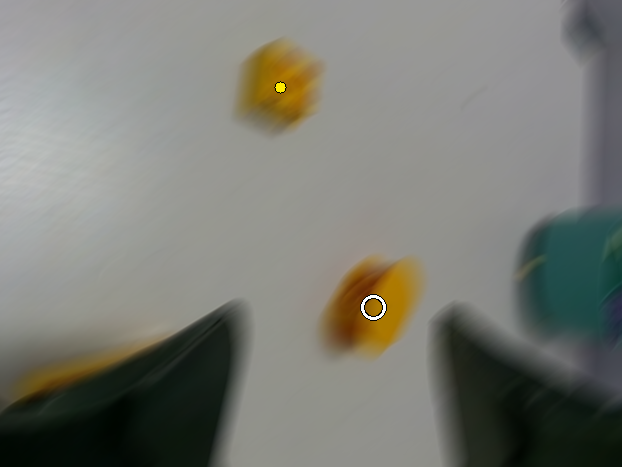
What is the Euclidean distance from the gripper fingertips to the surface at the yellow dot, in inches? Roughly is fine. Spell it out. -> six inches
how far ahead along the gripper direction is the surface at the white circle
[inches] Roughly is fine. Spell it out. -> four inches
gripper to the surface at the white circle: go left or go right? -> right
